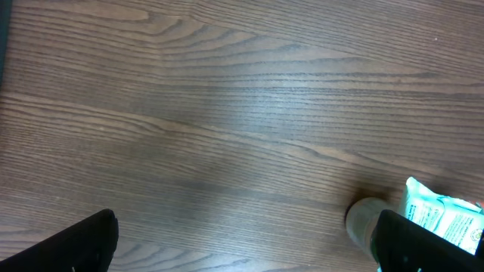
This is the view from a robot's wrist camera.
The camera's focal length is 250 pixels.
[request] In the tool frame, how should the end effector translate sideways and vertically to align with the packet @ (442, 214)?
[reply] Right: 17.9 centimetres, down: 8.5 centimetres.
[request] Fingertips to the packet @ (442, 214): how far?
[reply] 22.0 centimetres.
